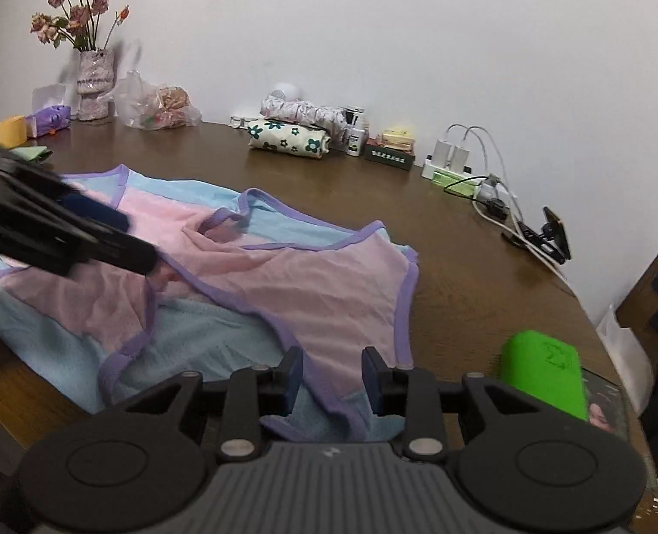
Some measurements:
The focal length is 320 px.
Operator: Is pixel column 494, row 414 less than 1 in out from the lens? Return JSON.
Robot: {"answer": false}
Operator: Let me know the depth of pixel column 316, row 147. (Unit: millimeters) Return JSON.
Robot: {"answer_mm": 550}
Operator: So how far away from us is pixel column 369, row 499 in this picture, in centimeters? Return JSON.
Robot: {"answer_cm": 4.2}
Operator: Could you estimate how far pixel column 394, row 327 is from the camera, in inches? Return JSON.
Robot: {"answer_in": 8.9}
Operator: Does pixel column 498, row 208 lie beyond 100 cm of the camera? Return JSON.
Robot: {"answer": false}
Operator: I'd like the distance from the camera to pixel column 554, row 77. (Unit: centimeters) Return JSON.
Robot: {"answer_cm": 52.7}
